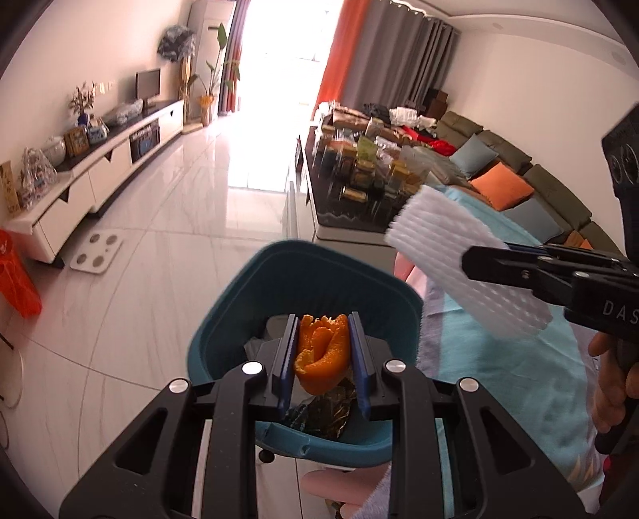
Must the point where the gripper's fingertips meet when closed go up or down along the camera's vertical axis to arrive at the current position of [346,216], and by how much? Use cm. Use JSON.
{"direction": "up", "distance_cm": 18.2}

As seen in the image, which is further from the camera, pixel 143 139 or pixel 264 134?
pixel 264 134

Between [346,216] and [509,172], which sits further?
[509,172]

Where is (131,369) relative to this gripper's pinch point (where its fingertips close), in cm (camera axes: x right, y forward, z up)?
(-67.3, 47.4, -35.4)

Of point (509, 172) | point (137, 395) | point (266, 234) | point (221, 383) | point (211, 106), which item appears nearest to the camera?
point (221, 383)

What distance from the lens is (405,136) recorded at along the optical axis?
212.4cm

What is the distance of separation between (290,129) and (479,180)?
2.278 meters

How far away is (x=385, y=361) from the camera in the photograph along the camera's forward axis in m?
0.078

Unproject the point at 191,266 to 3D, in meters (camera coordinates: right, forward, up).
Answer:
(-0.601, 1.010, -0.032)

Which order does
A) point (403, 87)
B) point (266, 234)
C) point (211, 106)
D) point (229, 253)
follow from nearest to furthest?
1. point (229, 253)
2. point (266, 234)
3. point (211, 106)
4. point (403, 87)

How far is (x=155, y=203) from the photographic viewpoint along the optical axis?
1.260 meters

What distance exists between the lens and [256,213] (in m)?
1.416

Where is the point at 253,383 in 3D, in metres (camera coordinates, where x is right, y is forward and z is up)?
(-0.022, 0.069, -0.040)

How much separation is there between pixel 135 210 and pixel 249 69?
9.314 feet

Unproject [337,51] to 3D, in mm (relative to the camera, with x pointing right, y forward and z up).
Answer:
(203, 2419, 2799)

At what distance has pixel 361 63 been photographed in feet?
8.404

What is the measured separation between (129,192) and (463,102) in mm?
3793

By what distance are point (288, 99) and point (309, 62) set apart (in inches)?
26.43

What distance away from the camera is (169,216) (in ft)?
3.971

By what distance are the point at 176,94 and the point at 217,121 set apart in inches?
28.25

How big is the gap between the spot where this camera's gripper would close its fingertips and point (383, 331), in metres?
0.191

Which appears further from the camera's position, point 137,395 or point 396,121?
point 396,121

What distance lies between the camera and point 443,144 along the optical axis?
2170mm

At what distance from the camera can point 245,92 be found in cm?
287.5

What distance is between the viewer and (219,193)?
1.478 metres

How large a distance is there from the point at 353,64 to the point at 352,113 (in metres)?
1.094

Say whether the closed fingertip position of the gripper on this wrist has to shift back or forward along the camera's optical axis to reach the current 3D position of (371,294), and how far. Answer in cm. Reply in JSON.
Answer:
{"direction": "forward", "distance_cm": 14.4}
